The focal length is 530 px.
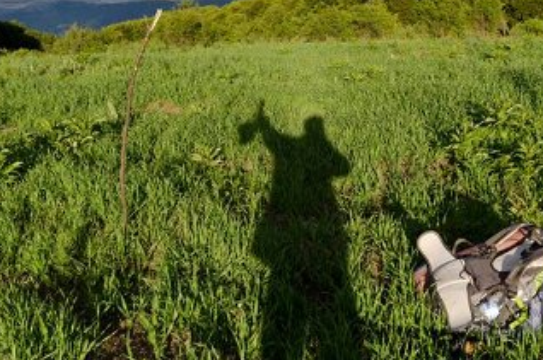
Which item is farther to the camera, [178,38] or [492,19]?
[178,38]

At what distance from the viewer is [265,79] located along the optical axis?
38.7 feet

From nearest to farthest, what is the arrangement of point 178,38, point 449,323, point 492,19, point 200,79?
point 449,323
point 200,79
point 492,19
point 178,38

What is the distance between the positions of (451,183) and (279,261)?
215 centimetres

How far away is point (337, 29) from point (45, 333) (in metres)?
31.4

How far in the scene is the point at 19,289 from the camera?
11.6 ft

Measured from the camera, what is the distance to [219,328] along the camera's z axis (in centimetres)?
308

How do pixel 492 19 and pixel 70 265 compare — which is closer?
pixel 70 265

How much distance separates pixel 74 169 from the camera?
5.43 metres

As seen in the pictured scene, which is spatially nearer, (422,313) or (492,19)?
(422,313)

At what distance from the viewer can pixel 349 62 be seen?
45.9 ft

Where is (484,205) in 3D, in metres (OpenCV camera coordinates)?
(1.75, 0.20, 4.36)

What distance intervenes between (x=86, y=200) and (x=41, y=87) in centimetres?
793

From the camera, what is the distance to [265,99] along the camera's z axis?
898cm

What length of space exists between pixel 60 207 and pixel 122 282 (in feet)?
4.47

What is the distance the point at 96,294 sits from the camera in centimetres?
348

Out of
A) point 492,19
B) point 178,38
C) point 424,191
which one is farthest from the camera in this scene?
point 178,38

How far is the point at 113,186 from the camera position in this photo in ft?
16.3

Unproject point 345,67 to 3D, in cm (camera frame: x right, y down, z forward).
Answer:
(188, -287, 1316)

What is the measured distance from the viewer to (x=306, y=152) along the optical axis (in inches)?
243

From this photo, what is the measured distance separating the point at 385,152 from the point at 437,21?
1132 inches

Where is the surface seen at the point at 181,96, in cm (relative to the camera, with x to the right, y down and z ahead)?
(-168, -159, 989)

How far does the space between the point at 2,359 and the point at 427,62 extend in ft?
40.9
